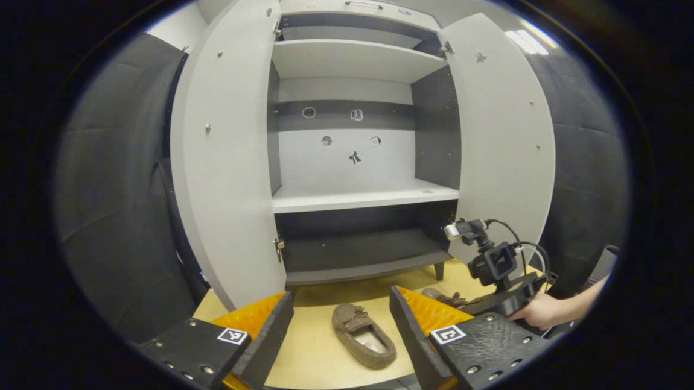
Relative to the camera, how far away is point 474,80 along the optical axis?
259 mm

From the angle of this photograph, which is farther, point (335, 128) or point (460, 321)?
point (335, 128)

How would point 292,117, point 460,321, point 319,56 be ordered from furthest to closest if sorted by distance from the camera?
1. point 292,117
2. point 319,56
3. point 460,321

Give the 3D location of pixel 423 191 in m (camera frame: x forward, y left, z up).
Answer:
(0.396, -0.166, 0.008)

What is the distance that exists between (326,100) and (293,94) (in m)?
0.101

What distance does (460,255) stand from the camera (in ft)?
1.289

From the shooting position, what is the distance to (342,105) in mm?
502

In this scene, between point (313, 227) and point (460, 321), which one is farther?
point (313, 227)

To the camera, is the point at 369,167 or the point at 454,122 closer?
the point at 454,122

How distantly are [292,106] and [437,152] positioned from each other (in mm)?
421

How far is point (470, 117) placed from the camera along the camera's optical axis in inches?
12.25

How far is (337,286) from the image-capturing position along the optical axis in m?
0.495

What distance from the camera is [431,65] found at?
35.1 cm

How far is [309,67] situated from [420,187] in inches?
18.09

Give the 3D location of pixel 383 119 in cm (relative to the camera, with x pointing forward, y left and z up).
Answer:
(52.8, -11.1, 25.5)

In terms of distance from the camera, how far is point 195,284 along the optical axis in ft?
2.100

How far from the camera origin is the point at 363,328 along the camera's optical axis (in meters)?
0.311

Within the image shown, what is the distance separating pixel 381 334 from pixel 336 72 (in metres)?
0.733

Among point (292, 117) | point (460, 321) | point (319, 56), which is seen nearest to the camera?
point (460, 321)

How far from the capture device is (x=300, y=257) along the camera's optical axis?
18.47 inches

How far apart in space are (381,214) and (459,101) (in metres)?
0.412

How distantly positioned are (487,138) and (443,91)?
193mm

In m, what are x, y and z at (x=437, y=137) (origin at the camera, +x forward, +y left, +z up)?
(0.444, -0.238, 0.171)
